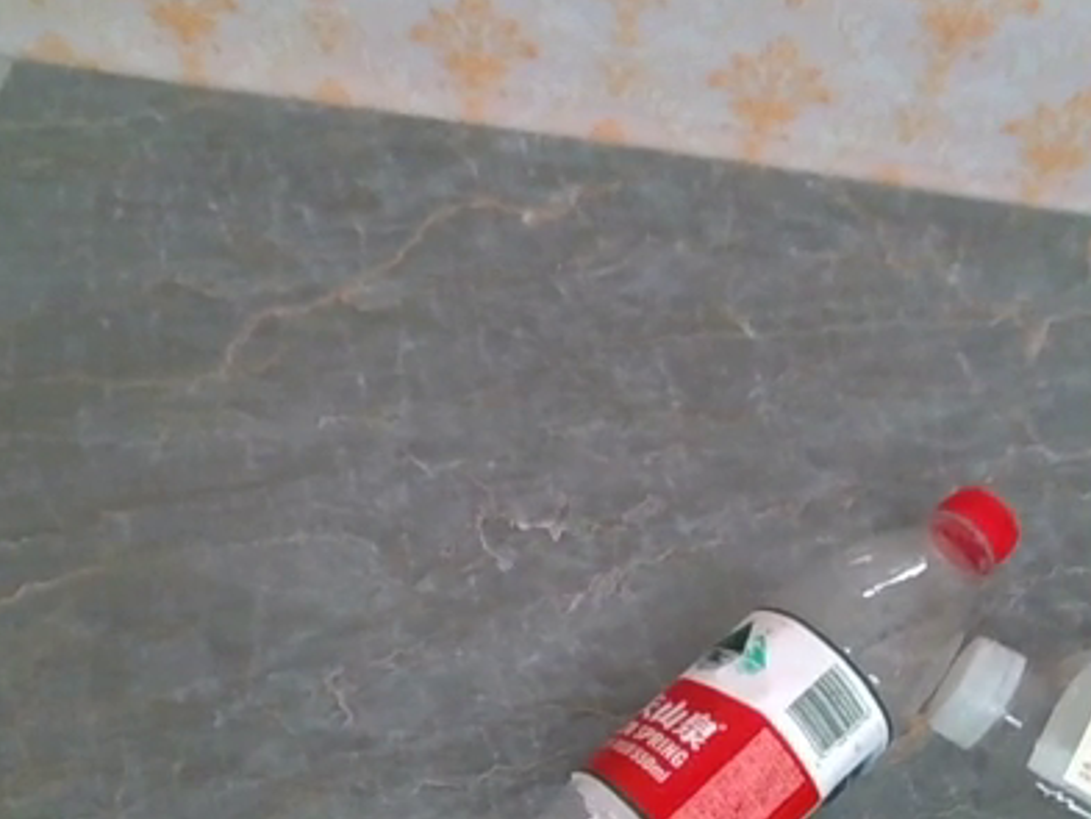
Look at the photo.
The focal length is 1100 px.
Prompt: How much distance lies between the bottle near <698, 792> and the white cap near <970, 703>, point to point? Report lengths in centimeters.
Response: Roughly 11.3cm.

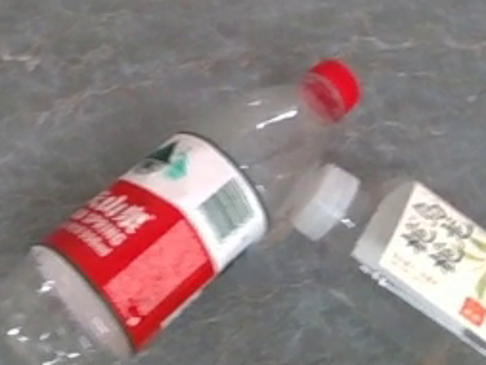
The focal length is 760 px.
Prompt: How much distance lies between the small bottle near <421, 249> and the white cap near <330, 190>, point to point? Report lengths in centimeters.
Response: Roughly 5.4cm.

